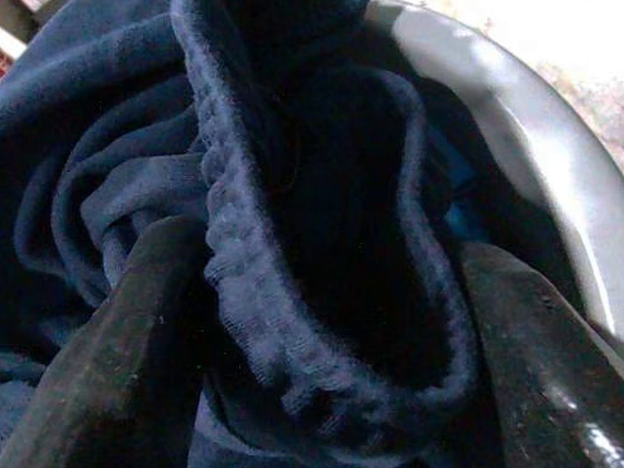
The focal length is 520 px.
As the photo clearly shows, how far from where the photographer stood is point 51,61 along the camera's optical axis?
0.394 ft

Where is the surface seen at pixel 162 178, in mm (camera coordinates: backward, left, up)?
(-109, 32, 12)

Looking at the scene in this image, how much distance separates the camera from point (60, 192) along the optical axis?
0.387ft

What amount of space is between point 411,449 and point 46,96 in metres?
0.106

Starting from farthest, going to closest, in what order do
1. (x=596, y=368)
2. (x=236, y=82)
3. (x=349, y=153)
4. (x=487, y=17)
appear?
(x=487, y=17)
(x=349, y=153)
(x=236, y=82)
(x=596, y=368)

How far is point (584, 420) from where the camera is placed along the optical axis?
0.188ft

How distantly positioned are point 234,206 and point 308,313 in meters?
0.020

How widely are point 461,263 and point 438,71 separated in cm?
9.6

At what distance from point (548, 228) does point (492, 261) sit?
5.5 centimetres

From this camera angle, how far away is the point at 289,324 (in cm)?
6.7

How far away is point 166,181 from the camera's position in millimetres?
108

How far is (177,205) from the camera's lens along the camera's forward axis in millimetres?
107

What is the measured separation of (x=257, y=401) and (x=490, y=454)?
0.112ft

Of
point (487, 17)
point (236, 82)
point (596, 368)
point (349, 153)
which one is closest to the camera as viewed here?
point (596, 368)

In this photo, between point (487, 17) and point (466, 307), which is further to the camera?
point (487, 17)

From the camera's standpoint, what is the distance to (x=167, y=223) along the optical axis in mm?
89

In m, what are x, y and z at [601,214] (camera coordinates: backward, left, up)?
(-0.114, -0.063, 0.004)

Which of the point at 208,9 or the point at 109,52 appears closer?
the point at 208,9

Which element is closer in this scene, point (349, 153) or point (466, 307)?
point (466, 307)

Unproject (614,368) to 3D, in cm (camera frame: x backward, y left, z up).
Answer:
(-6.3, -3.6, -1.6)

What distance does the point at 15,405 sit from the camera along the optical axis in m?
0.111

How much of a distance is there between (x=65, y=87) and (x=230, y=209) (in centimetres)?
6.6

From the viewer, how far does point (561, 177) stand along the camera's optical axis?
121mm
